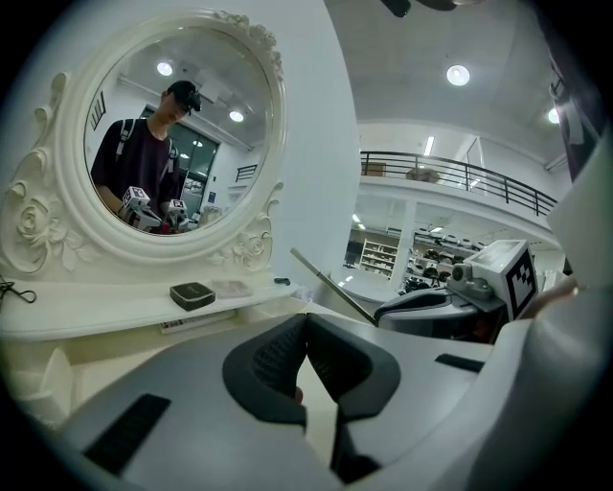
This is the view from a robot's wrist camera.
Tell which is farther away: the spot at pixel <294, 273> or the spot at pixel <228, 215>. Use a full sentence.
=> Out of the spot at pixel <294, 273> and the spot at pixel <228, 215>, the one further from the camera is the spot at pixel <294, 273>.
I'd like to know the distance between the spot at pixel <214, 297> and the spot at pixel <420, 241>. Use a full sentence.
=> The estimated distance from the spot at pixel <420, 241> to the spot at pixel <214, 297> is 406.9cm.
How much more depth does the spot at pixel <341, 208> have than the spot at pixel <291, 366>? Use a full sentence.
=> Depth-wise, the spot at pixel <341, 208> exceeds the spot at pixel <291, 366> by 117.4cm.
Camera-wise, the spot at pixel <383, 125> or the spot at pixel <214, 297>, which is closer? Use a full sentence.
=> For the spot at pixel <383, 125> versus the spot at pixel <214, 297>, closer to the camera is the spot at pixel <214, 297>.
